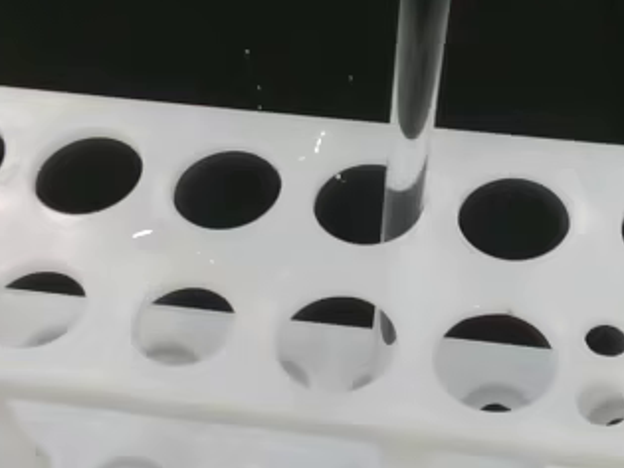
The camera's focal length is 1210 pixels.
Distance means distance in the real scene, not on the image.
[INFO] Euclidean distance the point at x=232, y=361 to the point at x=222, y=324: 10.5 centimeters
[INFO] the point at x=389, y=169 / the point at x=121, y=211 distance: 5.3 centimeters
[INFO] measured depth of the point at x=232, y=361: 21.6 centimeters
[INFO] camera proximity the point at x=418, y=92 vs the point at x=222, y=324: The point at x=418, y=92
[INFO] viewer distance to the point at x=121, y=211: 23.9 centimeters
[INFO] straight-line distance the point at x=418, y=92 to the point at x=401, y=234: 3.6 centimeters
